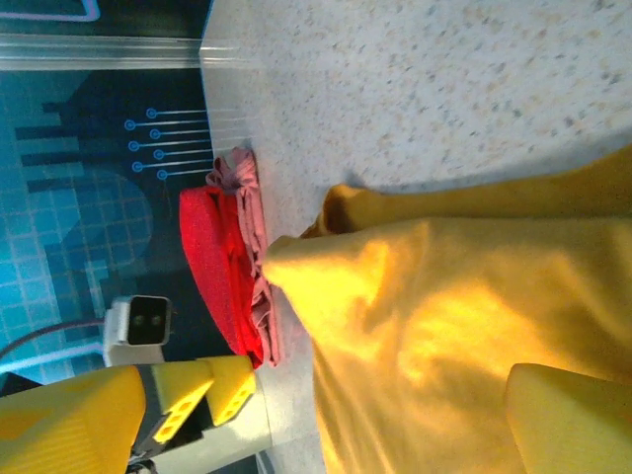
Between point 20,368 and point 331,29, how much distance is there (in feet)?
2.447

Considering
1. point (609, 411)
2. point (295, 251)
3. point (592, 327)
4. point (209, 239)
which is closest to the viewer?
point (609, 411)

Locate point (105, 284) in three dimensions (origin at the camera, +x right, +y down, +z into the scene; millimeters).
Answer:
(-376, 78, 680)

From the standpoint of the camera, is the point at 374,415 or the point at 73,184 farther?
the point at 73,184

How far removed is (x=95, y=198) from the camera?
0.662 meters

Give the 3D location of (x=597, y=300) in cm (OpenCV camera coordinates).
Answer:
(6.3, 1.3, 8.6)

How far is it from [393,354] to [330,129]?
0.455ft

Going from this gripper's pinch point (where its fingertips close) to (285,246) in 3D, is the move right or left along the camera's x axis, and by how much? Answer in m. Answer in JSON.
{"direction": "left", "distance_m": 0.020}

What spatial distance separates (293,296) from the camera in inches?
9.26

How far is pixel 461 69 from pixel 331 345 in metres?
0.159

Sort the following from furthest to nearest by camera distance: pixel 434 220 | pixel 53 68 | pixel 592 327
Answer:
pixel 53 68 > pixel 434 220 > pixel 592 327

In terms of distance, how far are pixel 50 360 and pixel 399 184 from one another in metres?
0.732

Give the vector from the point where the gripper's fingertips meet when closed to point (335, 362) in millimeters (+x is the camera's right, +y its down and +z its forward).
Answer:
(9, 39, 140)

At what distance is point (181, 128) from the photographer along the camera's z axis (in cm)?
70.3

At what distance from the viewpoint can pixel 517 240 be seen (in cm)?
10.3

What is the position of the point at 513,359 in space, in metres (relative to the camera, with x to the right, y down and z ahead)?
(0.055, 0.033, 0.107)

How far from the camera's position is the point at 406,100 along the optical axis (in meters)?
0.165

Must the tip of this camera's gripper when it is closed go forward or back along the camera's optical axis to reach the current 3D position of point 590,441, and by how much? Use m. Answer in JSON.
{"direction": "back", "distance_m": 0.027}

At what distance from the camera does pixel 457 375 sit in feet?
0.418

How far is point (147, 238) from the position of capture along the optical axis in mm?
699

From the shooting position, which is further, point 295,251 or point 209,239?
point 209,239

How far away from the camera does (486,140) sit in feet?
0.424

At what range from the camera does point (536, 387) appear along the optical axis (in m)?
0.081

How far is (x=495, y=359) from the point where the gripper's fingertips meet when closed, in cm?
5.5

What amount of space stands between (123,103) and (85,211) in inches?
7.84

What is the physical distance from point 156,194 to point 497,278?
689mm

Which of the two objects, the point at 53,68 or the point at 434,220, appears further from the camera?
the point at 53,68
